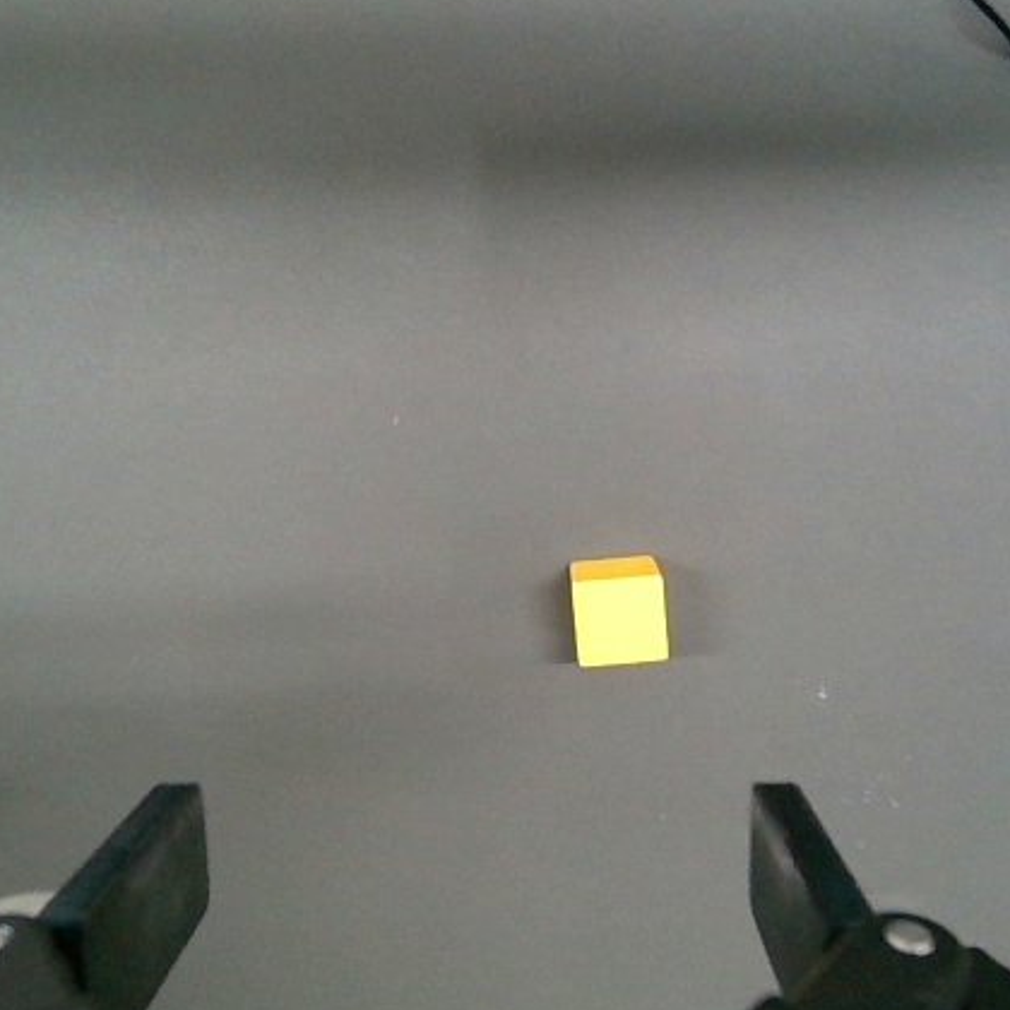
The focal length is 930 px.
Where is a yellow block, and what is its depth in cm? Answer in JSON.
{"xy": [619, 592], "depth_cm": 51.3}
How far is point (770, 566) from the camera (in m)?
0.56
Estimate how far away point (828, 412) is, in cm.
54.8
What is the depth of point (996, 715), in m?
0.57
